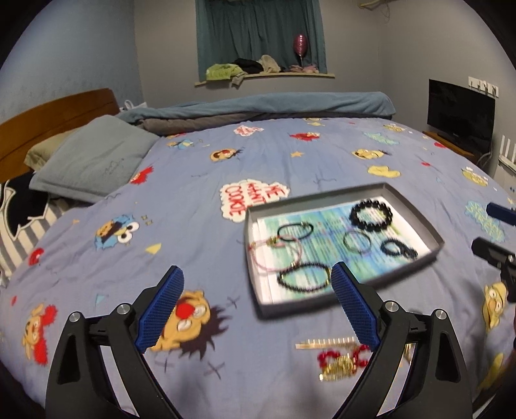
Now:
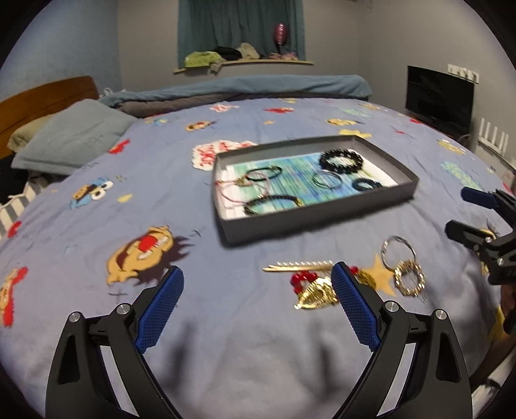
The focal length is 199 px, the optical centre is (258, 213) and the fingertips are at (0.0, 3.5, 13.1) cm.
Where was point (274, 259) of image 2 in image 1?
[305, 336]
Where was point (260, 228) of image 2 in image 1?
[293, 304]
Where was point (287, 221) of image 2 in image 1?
[318, 298]
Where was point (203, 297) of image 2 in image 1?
[243, 370]
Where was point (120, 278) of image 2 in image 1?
[163, 347]
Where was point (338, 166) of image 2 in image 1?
[368, 224]
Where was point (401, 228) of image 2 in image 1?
[420, 298]
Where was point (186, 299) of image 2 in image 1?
[228, 372]
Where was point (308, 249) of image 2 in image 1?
[334, 325]
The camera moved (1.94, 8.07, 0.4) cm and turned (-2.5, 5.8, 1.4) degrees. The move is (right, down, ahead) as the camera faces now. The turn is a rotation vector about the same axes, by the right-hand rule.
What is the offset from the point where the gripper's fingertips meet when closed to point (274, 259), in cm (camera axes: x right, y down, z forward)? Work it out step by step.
In image 1: (305, 336)
Lens distortion: too large to triangulate
Estimated depth: about 19.1 cm
Right of the camera = (x - centre x) * depth / focal length = (274 - 258) * 19.1 / 199 = 1.5 cm
Down from the camera = (y - centre y) * depth / focal length = (259 - 213) * 19.1 / 199 = 4.4 cm
From the fingertips = (right, down, depth) - fingertips = (1.5, 4.4, 19.1) - (0.0, 3.5, 13.1) = (1.5, 0.9, 6.0) cm
Between the fingers? no
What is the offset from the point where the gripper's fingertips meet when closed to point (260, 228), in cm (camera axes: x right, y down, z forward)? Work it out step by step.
In image 1: (293, 304)
Lens distortion: too large to triangulate
Estimated depth: about 20.6 cm
Right of the camera = (x - centre x) * depth / focal length = (260 - 258) * 20.6 / 199 = 0.2 cm
Down from the camera = (y - centre y) * depth / focal length = (228 - 213) * 20.6 / 199 = 1.6 cm
From the fingertips = (right, down, depth) - fingertips = (0.2, 1.6, 20.6) - (0.0, 3.5, 13.1) = (0.2, -1.9, 7.5) cm
Between the fingers? no
